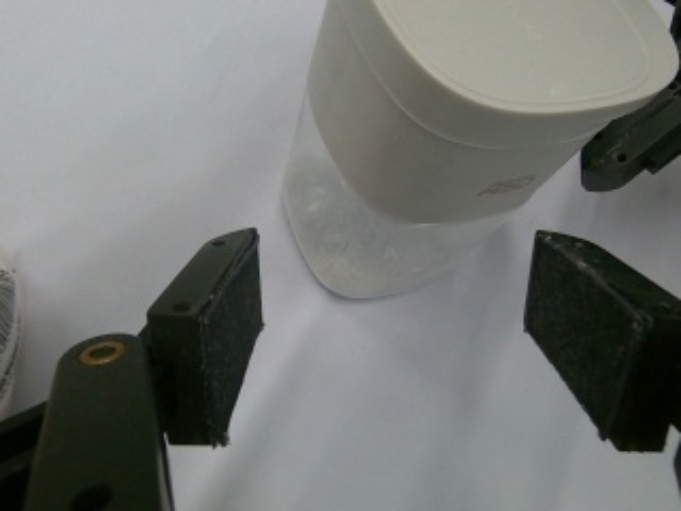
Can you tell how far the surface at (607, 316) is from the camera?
3.0 inches
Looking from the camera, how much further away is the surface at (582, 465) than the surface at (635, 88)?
2.8 inches
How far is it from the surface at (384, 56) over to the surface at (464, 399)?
5.4 inches
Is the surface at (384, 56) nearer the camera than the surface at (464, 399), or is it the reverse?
the surface at (384, 56)
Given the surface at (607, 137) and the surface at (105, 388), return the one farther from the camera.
the surface at (607, 137)
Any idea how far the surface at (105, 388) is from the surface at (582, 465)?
7.6 inches
